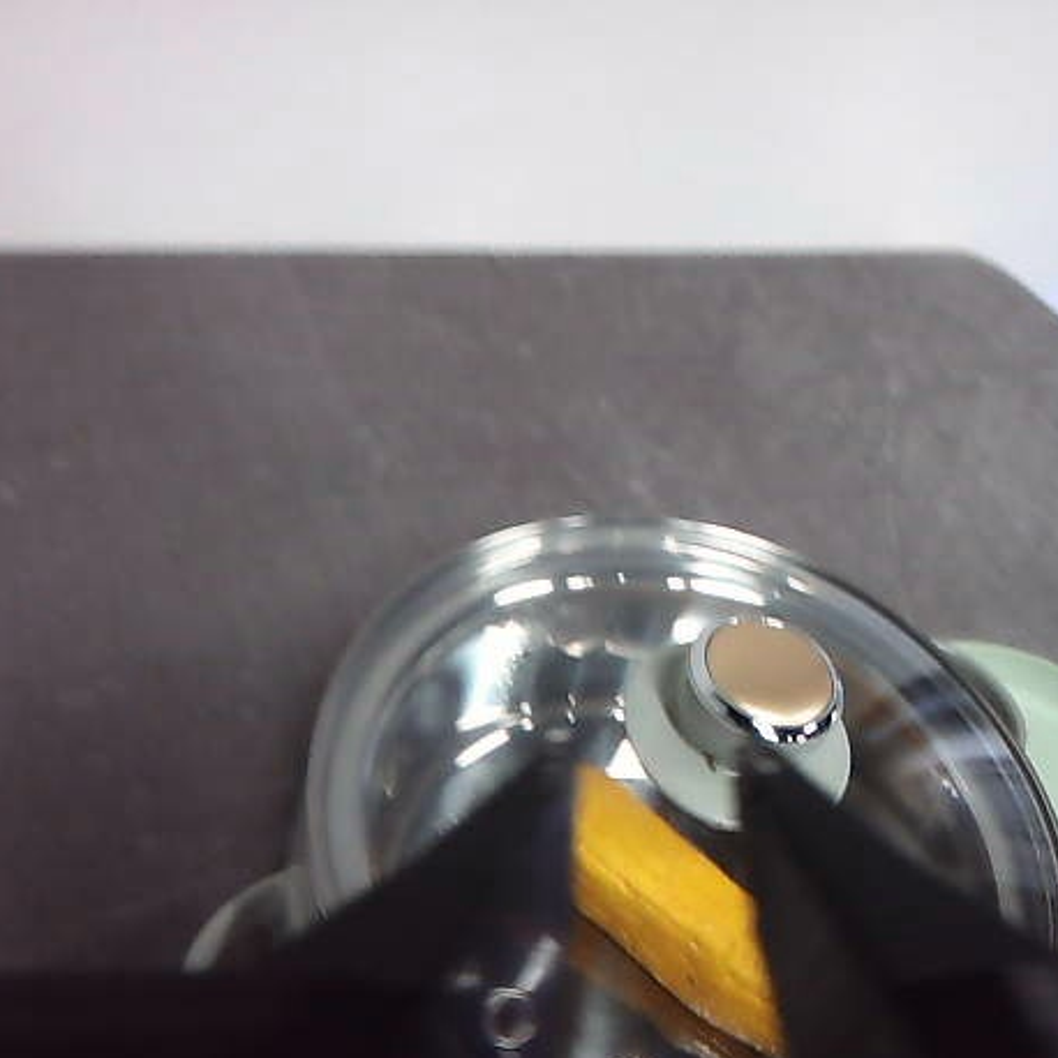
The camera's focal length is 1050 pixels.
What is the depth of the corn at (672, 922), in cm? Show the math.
Actual size ≈ 4.2 cm
Edges: (637, 962), (720, 869)
Size in pixels = √((720 − 637)² + (962 − 869)²) = 125 px
Depth = focal length × actual size ÷ size in pixels = 1050 × 4.2 ÷ 125 = 35.3 cm
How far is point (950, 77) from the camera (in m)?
0.915
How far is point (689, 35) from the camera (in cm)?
76.9
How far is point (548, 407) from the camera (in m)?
0.691
